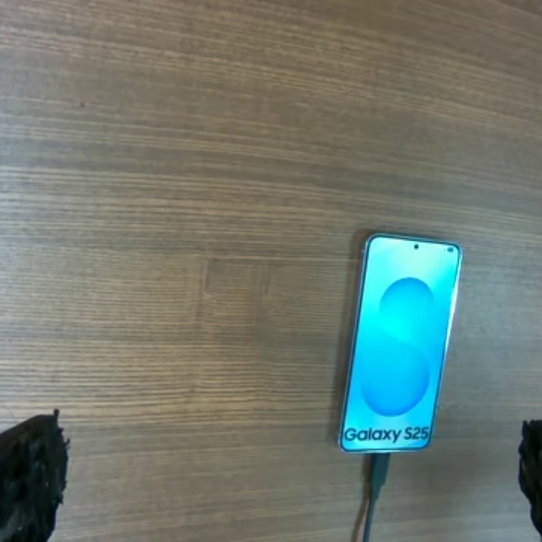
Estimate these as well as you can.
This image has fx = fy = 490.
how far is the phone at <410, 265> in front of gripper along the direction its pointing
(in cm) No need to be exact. approx. 22 cm
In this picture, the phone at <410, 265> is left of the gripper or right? right
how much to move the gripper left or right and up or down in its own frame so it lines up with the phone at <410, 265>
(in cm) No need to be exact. 7 cm right, then 6 cm down
